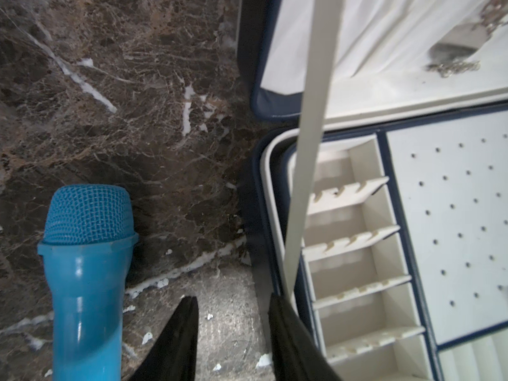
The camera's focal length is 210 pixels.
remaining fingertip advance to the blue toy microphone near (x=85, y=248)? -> 22 millimetres
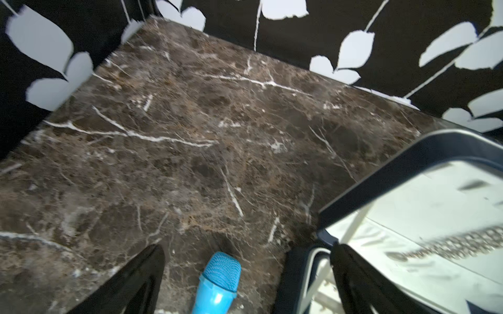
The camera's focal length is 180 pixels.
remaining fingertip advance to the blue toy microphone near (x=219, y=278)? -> 59 millimetres
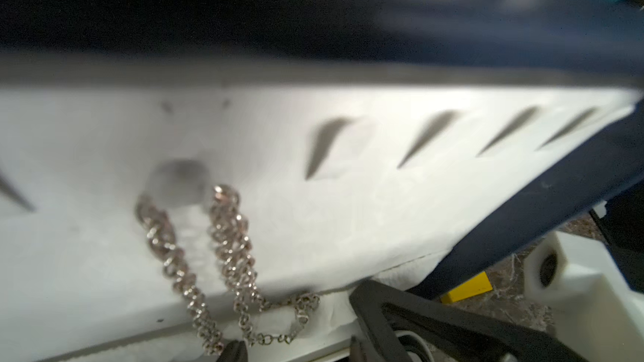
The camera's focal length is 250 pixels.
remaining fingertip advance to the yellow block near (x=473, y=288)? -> 141 millimetres
